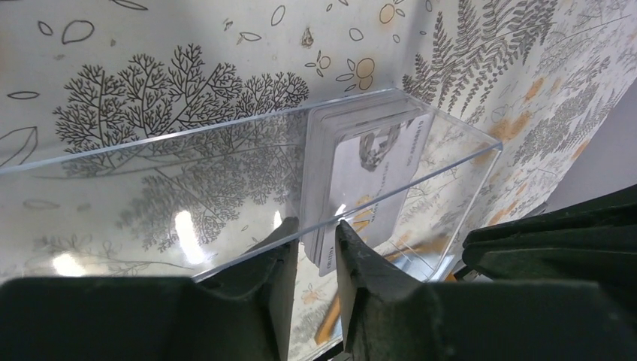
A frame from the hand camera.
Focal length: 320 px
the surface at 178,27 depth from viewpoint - 97 millimetres.
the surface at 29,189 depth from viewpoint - 98 millimetres.
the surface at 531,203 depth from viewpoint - 555 millimetres.
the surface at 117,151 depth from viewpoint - 106 millimetres.
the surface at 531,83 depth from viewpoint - 268 millimetres.
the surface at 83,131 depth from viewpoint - 98 millimetres.
